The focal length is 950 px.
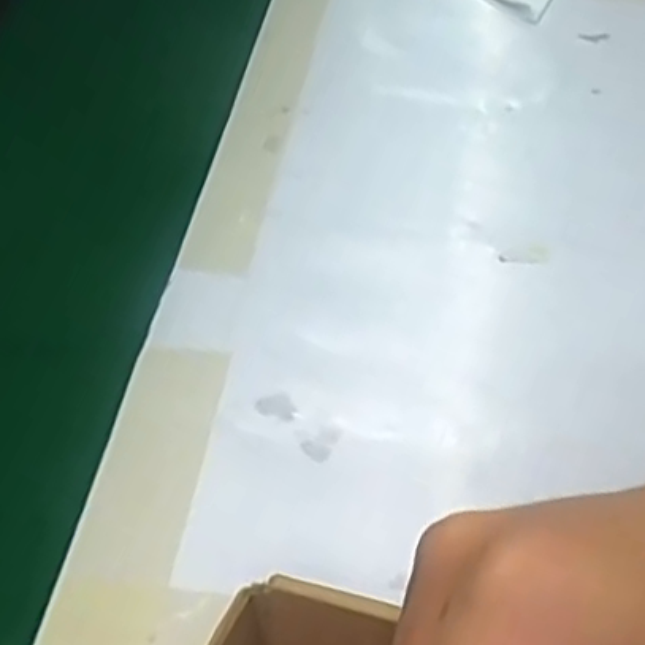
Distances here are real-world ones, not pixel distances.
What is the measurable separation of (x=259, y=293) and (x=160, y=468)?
10.8cm

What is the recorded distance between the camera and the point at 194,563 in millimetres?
372

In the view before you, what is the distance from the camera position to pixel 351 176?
52.2 centimetres

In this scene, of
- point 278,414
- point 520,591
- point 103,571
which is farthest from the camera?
point 278,414

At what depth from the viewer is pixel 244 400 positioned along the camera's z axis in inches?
16.49

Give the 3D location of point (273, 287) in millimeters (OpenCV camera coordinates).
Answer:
(-23, -17, 468)

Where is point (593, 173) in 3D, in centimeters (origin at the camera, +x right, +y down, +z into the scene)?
(15.3, -8.4, 52.4)

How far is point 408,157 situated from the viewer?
536 millimetres

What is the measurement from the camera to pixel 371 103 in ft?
1.864

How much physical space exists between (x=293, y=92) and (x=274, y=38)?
0.058 metres

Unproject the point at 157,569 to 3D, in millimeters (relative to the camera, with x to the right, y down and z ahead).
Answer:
(-62, 94, 369)

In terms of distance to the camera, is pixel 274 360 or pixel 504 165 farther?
pixel 504 165

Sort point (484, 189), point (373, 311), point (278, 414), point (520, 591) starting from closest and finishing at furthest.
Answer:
1. point (520, 591)
2. point (278, 414)
3. point (373, 311)
4. point (484, 189)

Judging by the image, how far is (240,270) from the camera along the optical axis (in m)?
0.478

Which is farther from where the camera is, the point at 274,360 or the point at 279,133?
the point at 279,133

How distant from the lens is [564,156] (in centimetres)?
53.7

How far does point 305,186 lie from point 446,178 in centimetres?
7.8

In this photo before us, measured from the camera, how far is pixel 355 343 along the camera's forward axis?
0.446 m

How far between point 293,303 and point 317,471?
3.74 inches

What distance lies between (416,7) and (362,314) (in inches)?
10.96

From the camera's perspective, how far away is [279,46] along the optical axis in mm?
597

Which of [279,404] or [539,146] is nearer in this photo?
[279,404]
